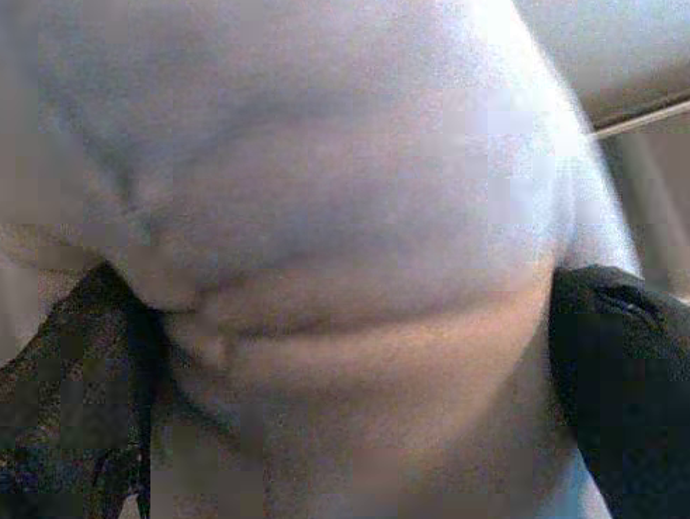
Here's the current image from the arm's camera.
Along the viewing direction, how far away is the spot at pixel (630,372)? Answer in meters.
0.076 meters
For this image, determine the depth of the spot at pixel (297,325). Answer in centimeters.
7.2 centimeters
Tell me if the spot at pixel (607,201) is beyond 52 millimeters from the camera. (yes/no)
Yes
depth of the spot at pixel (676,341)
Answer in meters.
0.073 meters
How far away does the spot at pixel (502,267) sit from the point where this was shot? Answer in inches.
3.1 inches
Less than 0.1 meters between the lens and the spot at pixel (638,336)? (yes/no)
Yes
